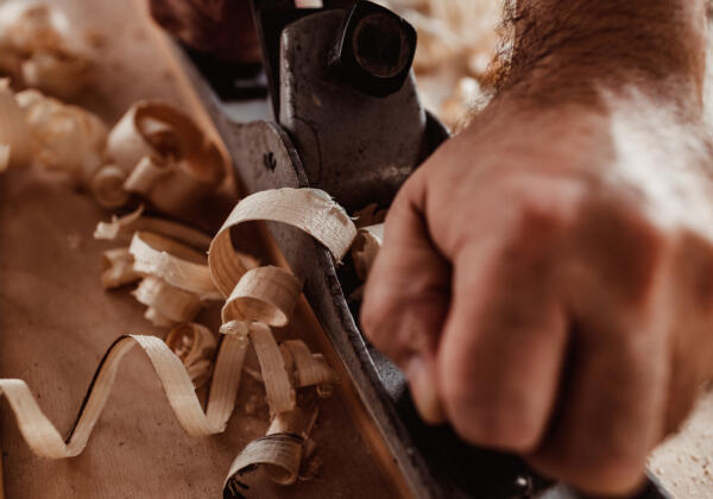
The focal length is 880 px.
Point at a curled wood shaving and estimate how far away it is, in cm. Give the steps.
Position in the image: (283, 212)
Opposite edges: (208, 252), (341, 208)
Span in pixels = sqrt((341 - 208)^2 + (252 - 208)^2) = 140 px
Physical span ≈ 4.0 cm
Distance from the camera = focal length * physical span / span in pixels = 880 * 4.0 / 140 = 25.1 cm
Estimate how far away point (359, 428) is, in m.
0.263
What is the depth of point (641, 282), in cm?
15.8
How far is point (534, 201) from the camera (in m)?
0.160
